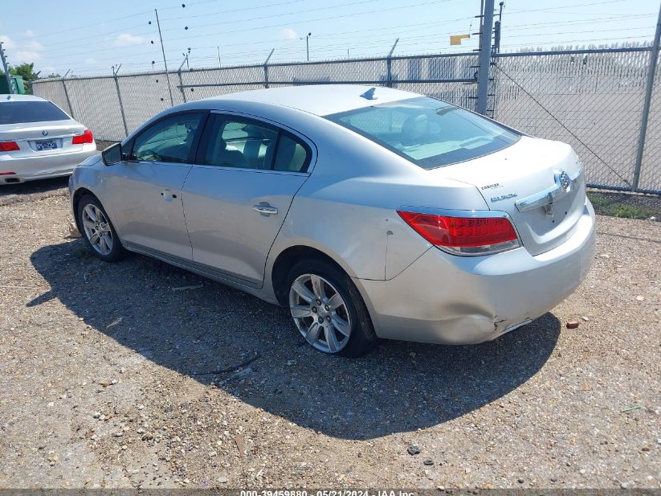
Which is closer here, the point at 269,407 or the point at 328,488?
the point at 328,488

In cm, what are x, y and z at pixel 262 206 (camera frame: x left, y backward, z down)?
(46, -376, -28)

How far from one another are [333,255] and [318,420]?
3.15 ft

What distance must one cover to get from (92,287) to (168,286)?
74 centimetres

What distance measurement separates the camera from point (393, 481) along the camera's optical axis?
2636 mm

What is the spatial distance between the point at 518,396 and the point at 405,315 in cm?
80

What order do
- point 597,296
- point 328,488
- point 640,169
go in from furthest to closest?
point 640,169
point 597,296
point 328,488

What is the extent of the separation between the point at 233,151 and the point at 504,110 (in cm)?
546

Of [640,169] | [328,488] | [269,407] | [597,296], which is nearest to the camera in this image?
[328,488]

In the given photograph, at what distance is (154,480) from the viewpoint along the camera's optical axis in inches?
108

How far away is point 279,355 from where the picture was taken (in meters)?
3.80

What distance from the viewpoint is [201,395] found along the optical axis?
3403mm

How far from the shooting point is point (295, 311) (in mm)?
3860

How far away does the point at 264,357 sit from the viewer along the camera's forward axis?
380 centimetres

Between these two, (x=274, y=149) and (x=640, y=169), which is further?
(x=640, y=169)

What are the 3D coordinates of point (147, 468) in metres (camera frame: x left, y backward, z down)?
(0.93, -2.83, 1.12)

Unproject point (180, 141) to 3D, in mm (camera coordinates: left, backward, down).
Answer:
(1233, -4566, -877)

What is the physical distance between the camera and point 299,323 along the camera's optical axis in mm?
3893

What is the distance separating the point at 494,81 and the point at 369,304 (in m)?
6.03

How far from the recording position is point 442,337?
3180 mm

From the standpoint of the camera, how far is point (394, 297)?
3184mm

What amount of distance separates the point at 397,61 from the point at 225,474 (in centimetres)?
768

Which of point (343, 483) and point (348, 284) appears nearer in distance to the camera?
point (343, 483)
